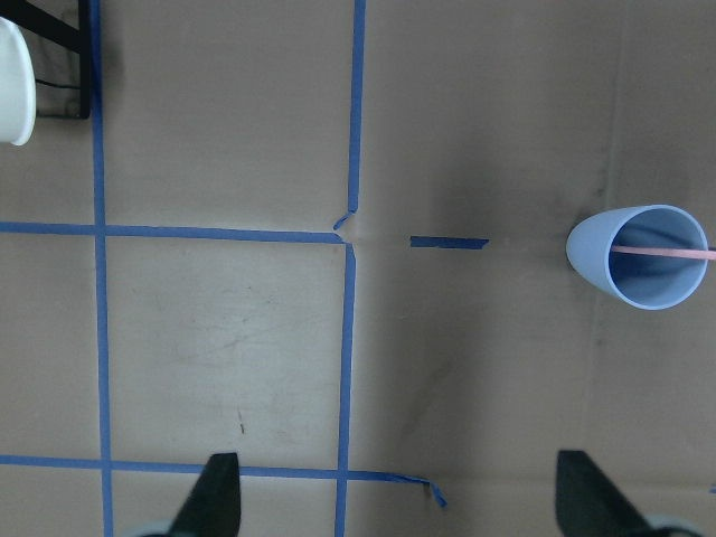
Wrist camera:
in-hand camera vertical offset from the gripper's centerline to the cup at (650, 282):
up by 18 mm
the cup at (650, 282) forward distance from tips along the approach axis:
278 mm
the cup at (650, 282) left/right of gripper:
right
